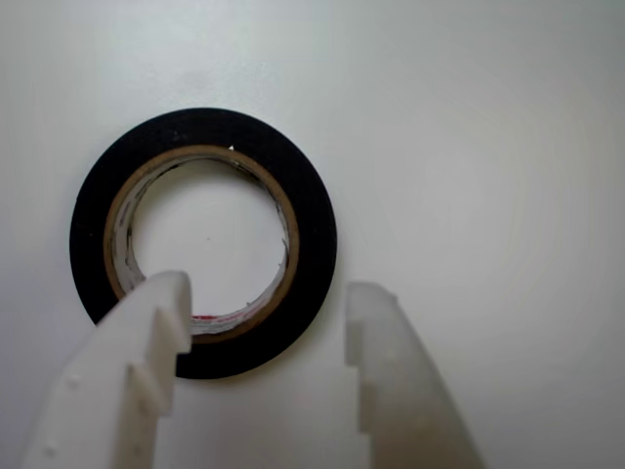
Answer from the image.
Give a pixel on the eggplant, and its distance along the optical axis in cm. eggplant not visible
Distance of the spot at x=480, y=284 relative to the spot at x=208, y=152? approx. 17.5 cm
